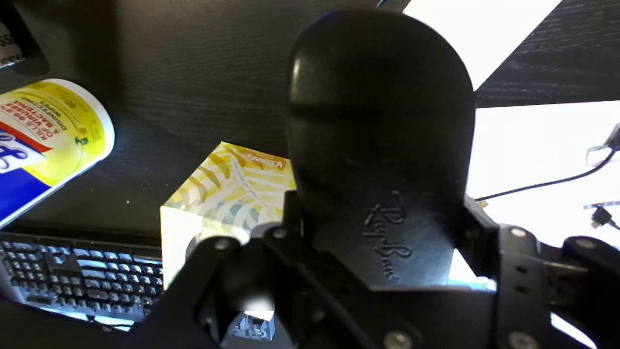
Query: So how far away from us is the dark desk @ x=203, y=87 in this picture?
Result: That's 384 mm.
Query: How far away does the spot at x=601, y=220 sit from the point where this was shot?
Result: 368 mm from the camera.
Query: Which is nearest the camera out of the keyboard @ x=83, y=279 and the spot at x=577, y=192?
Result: Going with the spot at x=577, y=192.
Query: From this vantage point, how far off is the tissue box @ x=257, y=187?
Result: Its depth is about 348 mm.
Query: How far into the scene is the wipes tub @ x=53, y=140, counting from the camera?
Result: 349 mm, roughly.
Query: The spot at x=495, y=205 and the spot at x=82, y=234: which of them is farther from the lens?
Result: The spot at x=82, y=234 is deeper.
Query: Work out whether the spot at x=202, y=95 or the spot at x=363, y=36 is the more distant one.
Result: I'd go with the spot at x=202, y=95.
